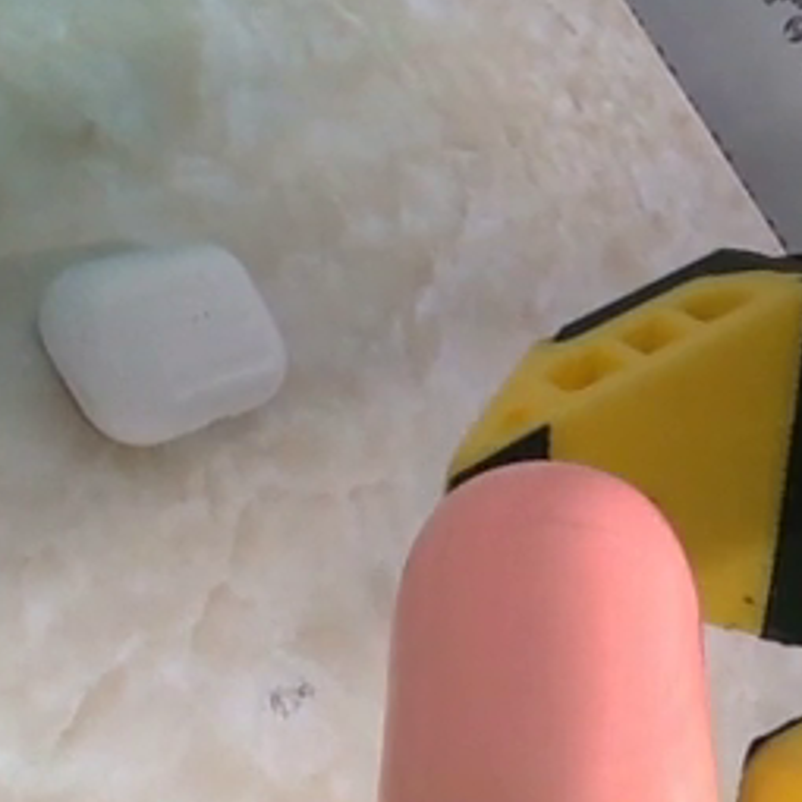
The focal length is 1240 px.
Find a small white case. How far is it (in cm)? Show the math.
Pixel: (165, 344)
Opposite edges: (127, 252), (196, 428)
Apparent size = sqrt((196 - 127)**2 + (428 - 252)**2) = 189 px
Real size ~ 4.3 cm
Distance from the camera = focal length * real size / apparent size = 1240 * 4.3 / 189 = 28.2 cm
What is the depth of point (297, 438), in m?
0.329
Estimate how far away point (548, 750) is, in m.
0.068
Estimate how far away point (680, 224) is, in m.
0.565
